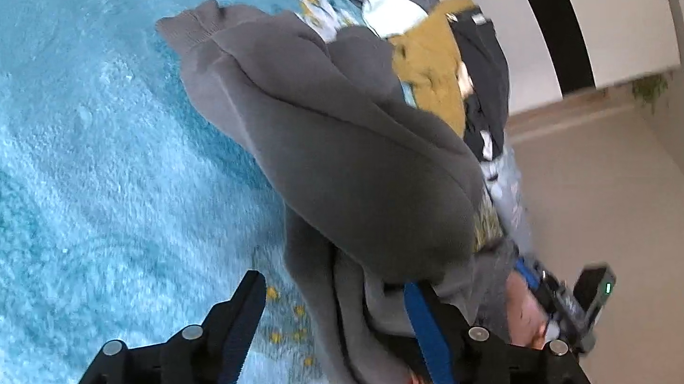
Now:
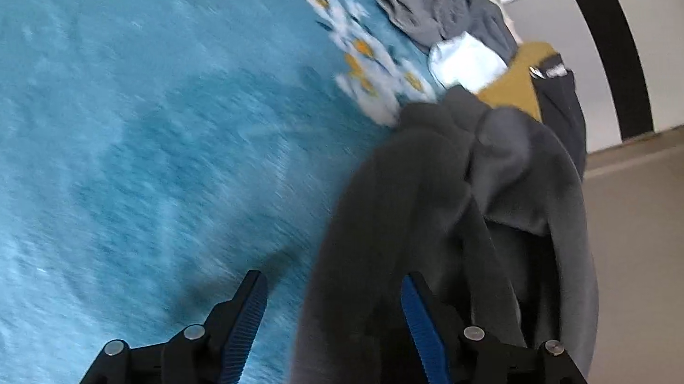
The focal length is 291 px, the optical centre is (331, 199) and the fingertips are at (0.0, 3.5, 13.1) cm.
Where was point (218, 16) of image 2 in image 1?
out of view
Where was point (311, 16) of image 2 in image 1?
out of view
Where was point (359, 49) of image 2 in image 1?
out of view
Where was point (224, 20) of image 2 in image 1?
out of view
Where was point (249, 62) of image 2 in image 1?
out of view
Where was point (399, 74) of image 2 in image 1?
[338, 17]
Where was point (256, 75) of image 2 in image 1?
[249, 5]
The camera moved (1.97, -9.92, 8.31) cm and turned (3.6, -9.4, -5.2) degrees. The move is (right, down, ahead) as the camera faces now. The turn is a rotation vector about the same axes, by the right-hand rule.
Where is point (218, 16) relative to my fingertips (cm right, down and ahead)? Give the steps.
Same point in image 1: out of view, so can't triangulate
Estimated depth ≈ 14.7 cm
Right of the camera ≈ -7.1 cm
Down from the camera ≈ -11.6 cm
Offset = (right, down, depth) - fingertips = (-7.1, -11.6, 14.7) - (0.0, 3.5, 13.1) = (-7.1, -15.1, 1.6) cm
Between the fingers? no
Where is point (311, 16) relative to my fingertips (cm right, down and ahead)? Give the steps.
Same point in image 1: out of view, so can't triangulate
Estimated depth ≈ 20.7 cm
Right of the camera ≈ -1.7 cm
Down from the camera ≈ -15.2 cm
Offset = (right, down, depth) - fingertips = (-1.7, -15.2, 20.7) - (0.0, 3.5, 13.1) = (-1.7, -18.7, 7.6) cm
Between the fingers? no
